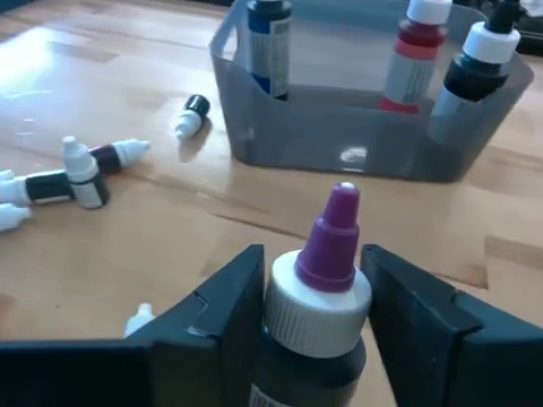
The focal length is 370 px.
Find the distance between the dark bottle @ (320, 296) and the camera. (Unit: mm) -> 85 mm
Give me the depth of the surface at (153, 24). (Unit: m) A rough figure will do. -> 0.46 m
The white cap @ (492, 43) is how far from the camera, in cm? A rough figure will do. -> 20 cm
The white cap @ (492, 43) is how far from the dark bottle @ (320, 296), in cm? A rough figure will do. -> 20 cm
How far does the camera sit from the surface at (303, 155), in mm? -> 257 mm
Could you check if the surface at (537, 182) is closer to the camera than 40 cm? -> yes
